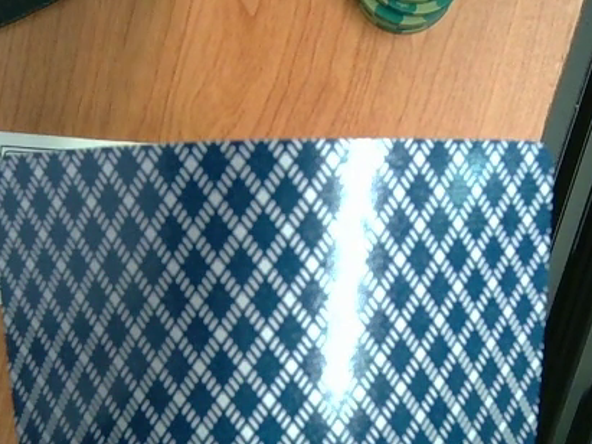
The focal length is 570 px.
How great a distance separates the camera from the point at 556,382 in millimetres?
240

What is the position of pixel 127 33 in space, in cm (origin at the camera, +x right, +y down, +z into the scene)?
(-6.7, -7.5, 22.4)

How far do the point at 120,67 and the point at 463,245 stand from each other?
19.8cm

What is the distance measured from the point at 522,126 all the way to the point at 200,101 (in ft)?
0.424

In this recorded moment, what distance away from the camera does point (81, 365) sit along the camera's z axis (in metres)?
0.058

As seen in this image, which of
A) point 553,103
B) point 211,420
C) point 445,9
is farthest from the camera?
point 553,103

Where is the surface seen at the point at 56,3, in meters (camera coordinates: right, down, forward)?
(-0.095, -0.087, 0.223)

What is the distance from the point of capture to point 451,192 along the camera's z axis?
5.8cm

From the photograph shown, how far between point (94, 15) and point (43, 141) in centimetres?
5.7

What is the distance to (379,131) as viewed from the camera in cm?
22.8

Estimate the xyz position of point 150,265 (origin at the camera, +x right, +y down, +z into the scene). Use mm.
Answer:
(-14, 4, 54)

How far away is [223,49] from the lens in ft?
0.740

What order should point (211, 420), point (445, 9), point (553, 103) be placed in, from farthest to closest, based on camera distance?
point (553, 103) > point (445, 9) > point (211, 420)

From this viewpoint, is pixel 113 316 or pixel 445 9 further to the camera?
pixel 445 9

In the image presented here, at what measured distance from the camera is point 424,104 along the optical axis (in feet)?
0.750

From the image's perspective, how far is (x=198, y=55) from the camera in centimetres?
22.5

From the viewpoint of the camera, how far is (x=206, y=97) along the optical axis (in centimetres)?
22.5

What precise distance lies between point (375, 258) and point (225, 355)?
17 millimetres

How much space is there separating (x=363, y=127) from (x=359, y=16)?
0.144 ft

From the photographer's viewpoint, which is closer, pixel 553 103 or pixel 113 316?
pixel 113 316

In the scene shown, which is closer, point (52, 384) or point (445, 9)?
point (52, 384)

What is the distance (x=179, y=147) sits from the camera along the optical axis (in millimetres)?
53

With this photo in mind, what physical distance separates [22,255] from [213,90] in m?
0.174
